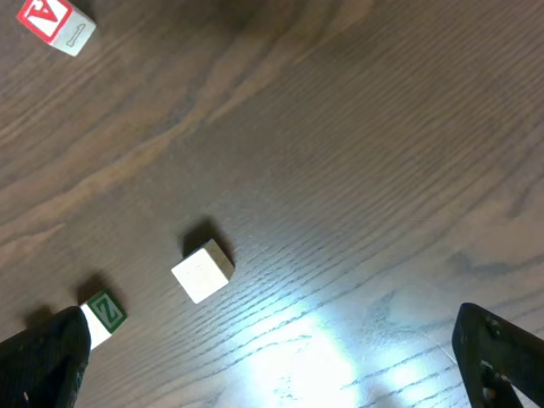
Aiming the end effector at the cream cube at (57, 22) requires, in the camera image, a move up.
The horizontal offset in the image from the tool tip to the cream cube at (57, 22) is 0.139 meters to the left.
I need to move sideways to line up with the block at (205, 268), and the move is 0.041 meters to the left.
Measured from the camera, the block at (205, 268) is 0.254 meters away.
